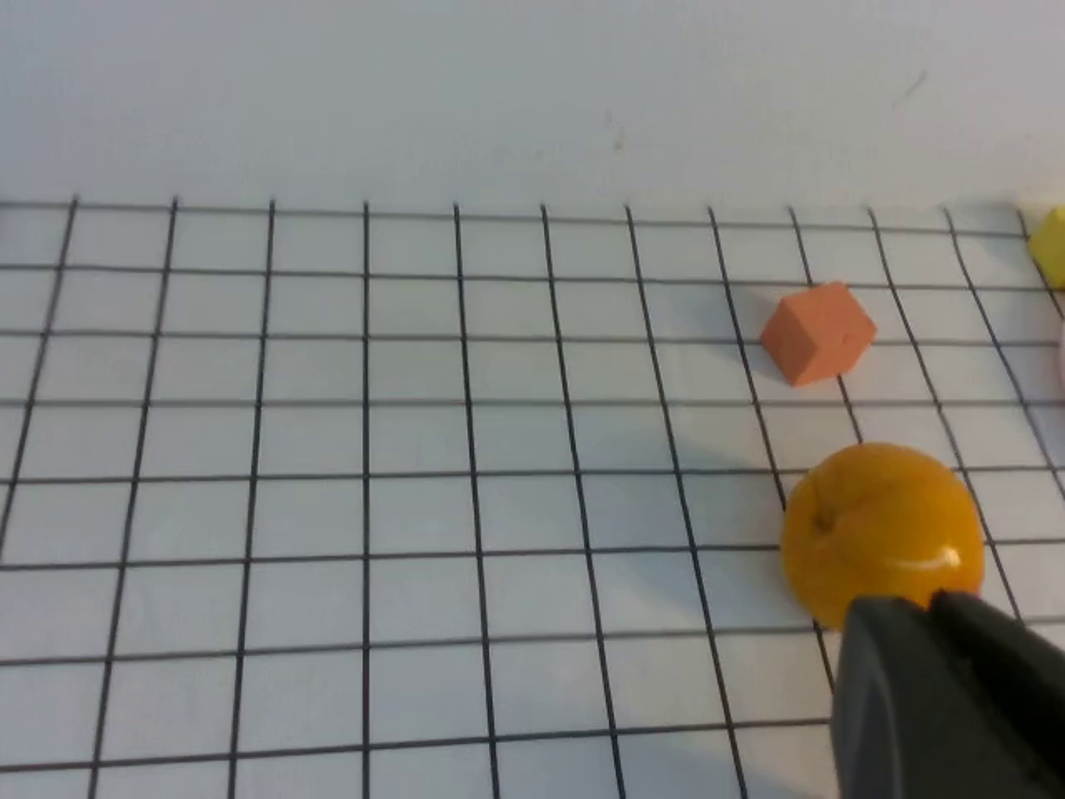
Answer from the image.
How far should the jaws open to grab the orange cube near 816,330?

5.4 centimetres.

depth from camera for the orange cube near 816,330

52.6 centimetres.

